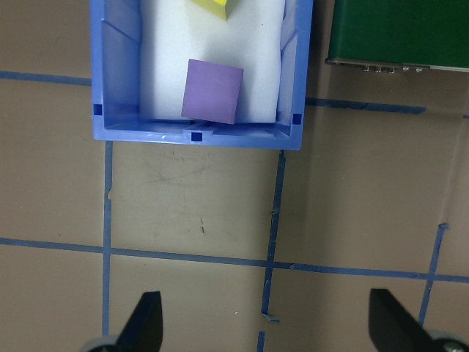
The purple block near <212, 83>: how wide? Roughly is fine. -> 2 in
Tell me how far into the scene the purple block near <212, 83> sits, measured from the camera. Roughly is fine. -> 14 in
